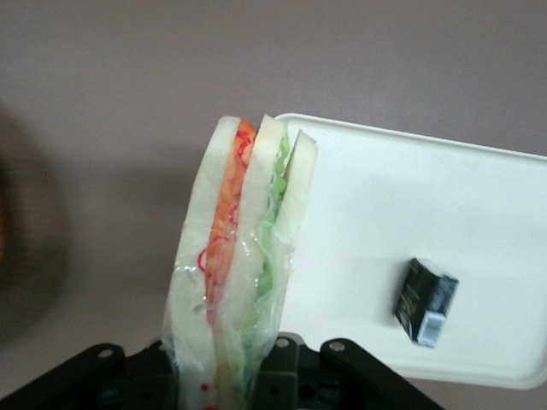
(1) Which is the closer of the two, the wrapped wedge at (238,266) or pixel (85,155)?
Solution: the wrapped wedge at (238,266)
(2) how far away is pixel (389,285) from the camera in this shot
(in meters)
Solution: around 0.377 m
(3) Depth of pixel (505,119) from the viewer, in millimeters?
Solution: around 349 mm
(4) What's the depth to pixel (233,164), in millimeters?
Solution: around 119 mm
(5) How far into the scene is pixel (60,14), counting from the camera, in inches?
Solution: around 12.2 in
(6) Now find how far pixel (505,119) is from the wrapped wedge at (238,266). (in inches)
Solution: around 14.6 in
